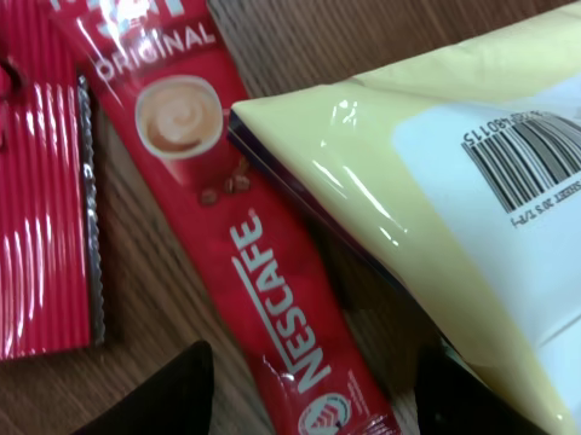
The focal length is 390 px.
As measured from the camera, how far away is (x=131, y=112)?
88 millimetres

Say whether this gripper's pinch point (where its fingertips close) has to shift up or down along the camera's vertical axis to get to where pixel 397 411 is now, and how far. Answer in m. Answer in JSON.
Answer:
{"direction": "down", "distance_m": 0.025}

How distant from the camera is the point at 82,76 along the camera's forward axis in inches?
3.48

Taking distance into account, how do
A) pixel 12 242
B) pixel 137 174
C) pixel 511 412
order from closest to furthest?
pixel 511 412, pixel 12 242, pixel 137 174

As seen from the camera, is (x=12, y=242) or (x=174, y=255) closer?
(x=12, y=242)

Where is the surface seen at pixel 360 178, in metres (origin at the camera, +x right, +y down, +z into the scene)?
(0.014, -0.008, 0.077)

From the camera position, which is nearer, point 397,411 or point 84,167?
point 84,167

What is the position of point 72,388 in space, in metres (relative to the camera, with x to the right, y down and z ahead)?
(-0.056, 0.044, 0.104)

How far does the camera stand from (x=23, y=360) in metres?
0.102

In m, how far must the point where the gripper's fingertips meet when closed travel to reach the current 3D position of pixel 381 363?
0.032

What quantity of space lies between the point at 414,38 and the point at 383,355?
94 millimetres

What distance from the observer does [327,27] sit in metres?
0.108

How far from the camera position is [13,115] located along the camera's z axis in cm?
8.3

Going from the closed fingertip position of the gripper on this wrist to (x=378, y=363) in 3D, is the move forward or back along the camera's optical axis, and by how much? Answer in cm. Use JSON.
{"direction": "forward", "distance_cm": 2.1}

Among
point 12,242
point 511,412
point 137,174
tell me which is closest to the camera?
point 511,412

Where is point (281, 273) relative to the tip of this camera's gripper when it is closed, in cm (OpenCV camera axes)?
(-0.8, -2.1, -0.1)

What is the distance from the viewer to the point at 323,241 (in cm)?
10.9

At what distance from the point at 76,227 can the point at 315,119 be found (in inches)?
2.21

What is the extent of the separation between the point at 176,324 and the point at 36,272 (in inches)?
1.43

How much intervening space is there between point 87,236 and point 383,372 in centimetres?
8.8

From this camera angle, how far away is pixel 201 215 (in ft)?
0.300

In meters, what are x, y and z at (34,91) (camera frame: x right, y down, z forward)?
(-0.053, -0.026, 0.084)

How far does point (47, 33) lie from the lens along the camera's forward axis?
0.280 feet

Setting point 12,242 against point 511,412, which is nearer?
point 511,412

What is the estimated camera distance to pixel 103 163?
0.331ft
